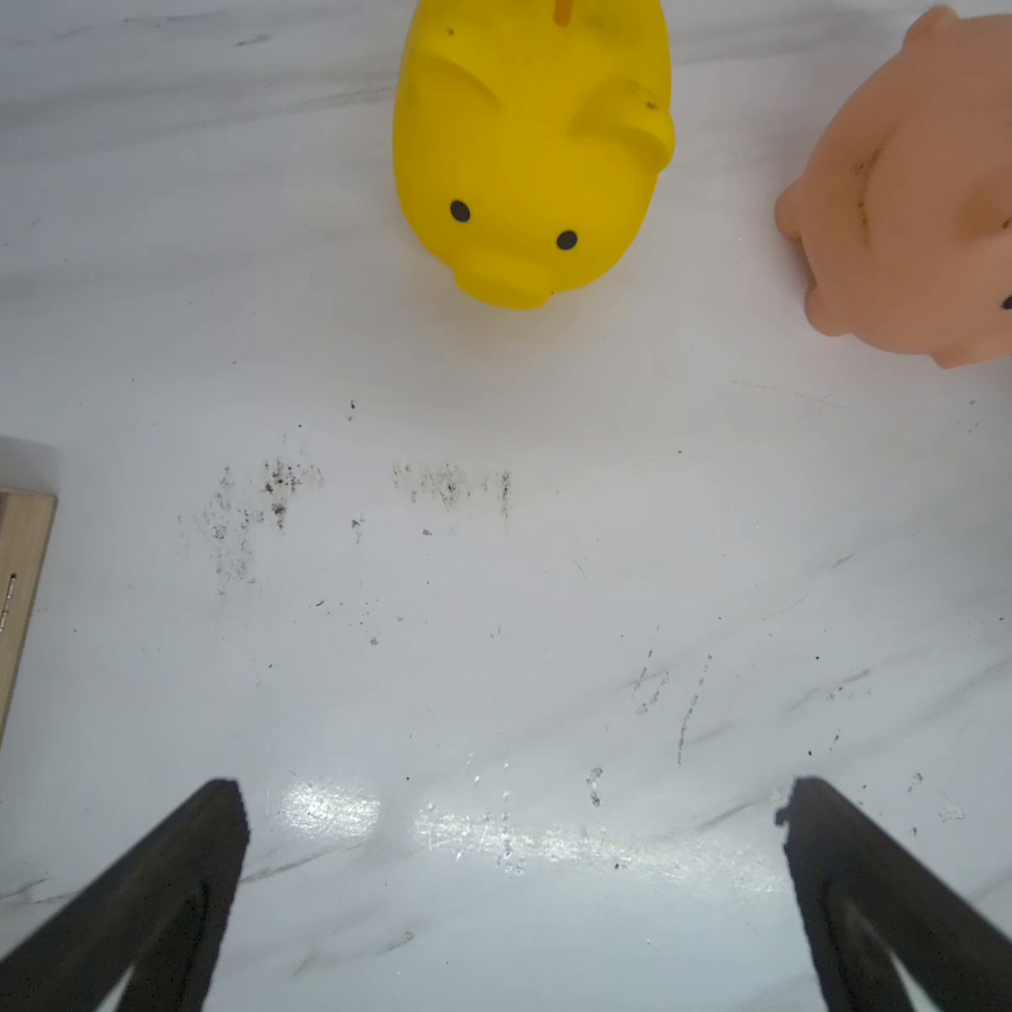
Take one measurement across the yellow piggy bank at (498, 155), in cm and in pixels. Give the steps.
Actual size ≈ 8.9 cm
Endpoints: (393, 155), (672, 155)
Size in pixels = 672 - 393 = 279 px
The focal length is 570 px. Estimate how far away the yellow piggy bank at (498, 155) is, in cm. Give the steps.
Distance = focal length × actual size / size in pixels = 570 × 8.9 / 279 = 18.2 cm
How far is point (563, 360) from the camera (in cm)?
26.1
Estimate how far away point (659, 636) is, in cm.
26.1
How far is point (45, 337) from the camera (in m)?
0.234
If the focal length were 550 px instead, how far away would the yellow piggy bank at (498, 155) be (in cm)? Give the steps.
Distance = focal length × actual size / size in pixels = 550 × 8.9 / 279 = 17.5 cm
